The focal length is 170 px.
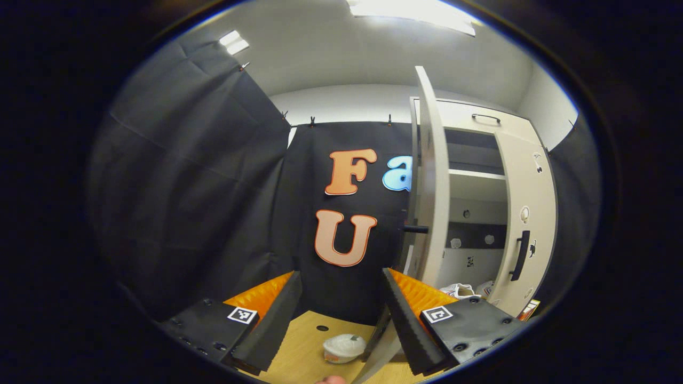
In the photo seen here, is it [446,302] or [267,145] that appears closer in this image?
[446,302]

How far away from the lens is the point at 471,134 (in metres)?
0.41

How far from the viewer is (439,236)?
0.15 meters

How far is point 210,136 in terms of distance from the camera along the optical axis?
19.69 inches

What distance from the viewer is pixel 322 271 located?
0.87 m

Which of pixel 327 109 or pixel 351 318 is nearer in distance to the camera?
pixel 351 318

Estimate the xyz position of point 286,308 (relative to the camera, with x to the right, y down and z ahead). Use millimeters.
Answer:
(-39, 93, 94)

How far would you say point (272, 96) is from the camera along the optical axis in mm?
2211

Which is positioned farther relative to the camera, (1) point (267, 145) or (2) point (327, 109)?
(2) point (327, 109)

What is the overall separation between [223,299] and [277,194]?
727 mm

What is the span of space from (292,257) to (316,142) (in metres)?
0.87

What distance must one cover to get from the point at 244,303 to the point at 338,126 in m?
1.25

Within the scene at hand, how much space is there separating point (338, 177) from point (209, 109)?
80.2 cm

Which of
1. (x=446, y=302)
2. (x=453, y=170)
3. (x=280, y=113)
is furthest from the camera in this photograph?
(x=280, y=113)

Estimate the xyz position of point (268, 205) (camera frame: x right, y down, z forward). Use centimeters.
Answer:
(-38.6, 5.9, 85.0)

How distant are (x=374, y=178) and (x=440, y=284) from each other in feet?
2.28

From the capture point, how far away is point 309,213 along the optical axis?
0.98 m

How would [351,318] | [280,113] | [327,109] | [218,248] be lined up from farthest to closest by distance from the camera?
[327,109] > [280,113] > [351,318] > [218,248]

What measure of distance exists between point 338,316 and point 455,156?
44.56 inches

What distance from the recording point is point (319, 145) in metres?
1.12

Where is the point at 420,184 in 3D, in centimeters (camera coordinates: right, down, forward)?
(20.5, -3.1, 40.2)

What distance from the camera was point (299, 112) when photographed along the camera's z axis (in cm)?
189.7

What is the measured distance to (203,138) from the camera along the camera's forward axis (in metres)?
0.47
